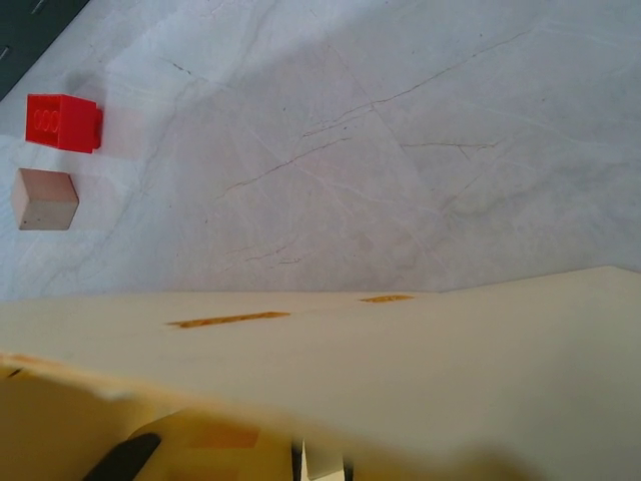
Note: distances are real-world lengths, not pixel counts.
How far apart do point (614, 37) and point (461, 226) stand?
53 millimetres

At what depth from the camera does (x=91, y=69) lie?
25.5cm

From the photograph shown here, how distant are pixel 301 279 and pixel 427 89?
2.96 inches

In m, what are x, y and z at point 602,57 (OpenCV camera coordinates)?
(0.064, -0.041, 0.088)

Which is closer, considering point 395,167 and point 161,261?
point 395,167

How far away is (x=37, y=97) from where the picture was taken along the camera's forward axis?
250 mm

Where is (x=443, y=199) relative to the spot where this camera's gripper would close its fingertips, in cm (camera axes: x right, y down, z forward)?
(3.4, -4.7, 1.8)

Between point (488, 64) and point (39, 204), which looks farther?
point (39, 204)

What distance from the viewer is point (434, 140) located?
11.2 cm

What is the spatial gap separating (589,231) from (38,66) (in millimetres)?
392

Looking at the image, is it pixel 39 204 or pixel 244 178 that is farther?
pixel 39 204

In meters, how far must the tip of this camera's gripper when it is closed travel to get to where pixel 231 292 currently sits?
0.086

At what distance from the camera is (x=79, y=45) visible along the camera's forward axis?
10.45 inches

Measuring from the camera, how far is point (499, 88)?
10.1 centimetres

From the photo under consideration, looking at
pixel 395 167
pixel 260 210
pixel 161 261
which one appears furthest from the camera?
pixel 161 261

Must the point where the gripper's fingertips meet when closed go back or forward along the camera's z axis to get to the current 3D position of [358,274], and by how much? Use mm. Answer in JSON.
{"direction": "forward", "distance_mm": 37}

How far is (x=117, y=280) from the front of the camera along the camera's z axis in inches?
9.33

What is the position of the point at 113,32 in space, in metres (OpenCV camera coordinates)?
(-0.122, -0.126, 0.235)

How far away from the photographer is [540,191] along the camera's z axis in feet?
0.314

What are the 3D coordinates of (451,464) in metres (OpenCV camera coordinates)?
(0.020, 0.033, 0.057)

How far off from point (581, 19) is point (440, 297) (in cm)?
7.3

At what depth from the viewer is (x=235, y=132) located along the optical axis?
16.6cm

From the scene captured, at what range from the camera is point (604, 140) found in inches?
3.45

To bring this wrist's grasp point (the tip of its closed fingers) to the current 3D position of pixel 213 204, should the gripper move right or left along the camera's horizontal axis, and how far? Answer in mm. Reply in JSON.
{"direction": "left", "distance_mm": 47}

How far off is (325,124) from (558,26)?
0.071 meters

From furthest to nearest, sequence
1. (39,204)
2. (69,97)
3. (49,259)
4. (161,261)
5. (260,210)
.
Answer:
(49,259), (39,204), (69,97), (161,261), (260,210)
